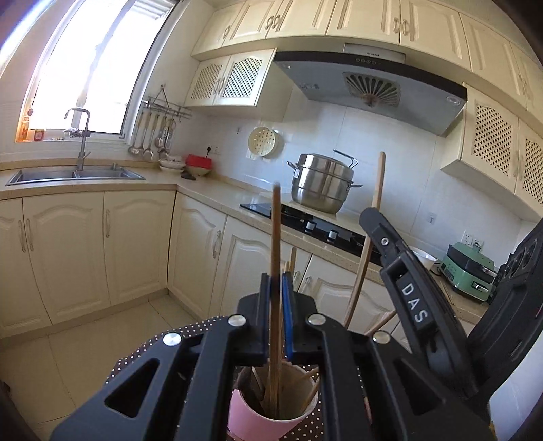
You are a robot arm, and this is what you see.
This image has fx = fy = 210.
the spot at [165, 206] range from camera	104 cm
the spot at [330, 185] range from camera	90 cm
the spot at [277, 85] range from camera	113 cm
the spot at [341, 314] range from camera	70 cm
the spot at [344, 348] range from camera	6 cm
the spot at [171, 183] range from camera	102 cm
